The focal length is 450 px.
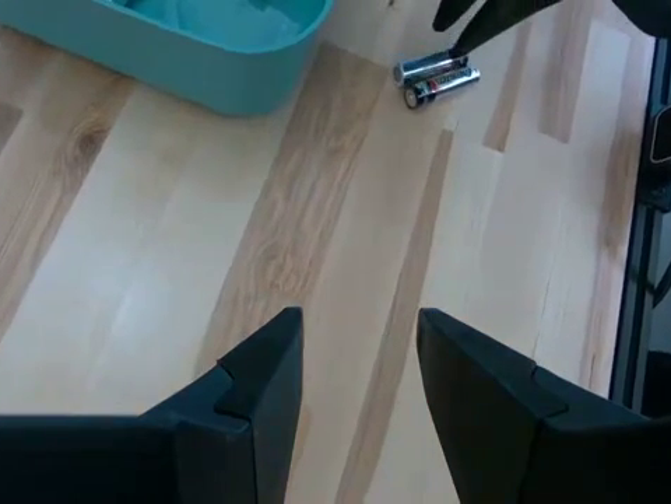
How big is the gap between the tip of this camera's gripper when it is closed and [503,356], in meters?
0.038

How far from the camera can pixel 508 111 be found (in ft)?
1.002

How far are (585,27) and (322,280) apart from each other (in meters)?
0.276

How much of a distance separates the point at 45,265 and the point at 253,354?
0.192 m

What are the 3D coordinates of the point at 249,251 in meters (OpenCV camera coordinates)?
(-0.047, 0.000, 0.244)

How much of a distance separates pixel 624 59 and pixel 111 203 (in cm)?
36.5

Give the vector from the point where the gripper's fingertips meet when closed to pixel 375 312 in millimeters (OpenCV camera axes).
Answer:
(16, 13, 143)

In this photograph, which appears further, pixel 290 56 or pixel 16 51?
pixel 16 51

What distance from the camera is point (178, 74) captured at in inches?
8.56

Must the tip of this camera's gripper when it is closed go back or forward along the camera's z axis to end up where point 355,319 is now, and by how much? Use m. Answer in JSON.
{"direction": "forward", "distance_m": 0.140}

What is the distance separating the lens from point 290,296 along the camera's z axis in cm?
24.4

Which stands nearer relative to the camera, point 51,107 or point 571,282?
point 51,107

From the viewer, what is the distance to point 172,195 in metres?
0.242

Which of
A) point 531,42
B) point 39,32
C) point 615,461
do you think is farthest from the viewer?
point 531,42

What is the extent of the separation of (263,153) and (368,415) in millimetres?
156

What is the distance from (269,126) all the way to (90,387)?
16.7 cm

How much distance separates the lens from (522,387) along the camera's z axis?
0.069 m

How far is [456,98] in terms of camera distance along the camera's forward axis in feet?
0.980

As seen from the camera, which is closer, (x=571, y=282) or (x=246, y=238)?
(x=246, y=238)

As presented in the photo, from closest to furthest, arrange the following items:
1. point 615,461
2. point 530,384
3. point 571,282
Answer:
point 615,461, point 530,384, point 571,282

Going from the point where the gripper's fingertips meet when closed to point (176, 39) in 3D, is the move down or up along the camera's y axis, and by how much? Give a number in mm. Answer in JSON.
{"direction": "up", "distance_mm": 108}

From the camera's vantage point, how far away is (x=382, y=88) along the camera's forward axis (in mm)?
288

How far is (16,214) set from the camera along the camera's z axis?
222mm

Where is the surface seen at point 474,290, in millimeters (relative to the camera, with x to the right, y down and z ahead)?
(82, 23, 270)

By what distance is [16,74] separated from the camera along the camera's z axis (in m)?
0.237

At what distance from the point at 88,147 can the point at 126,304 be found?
0.088 meters

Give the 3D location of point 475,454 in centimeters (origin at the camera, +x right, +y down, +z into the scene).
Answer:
(2.3, 3.4, 7.6)
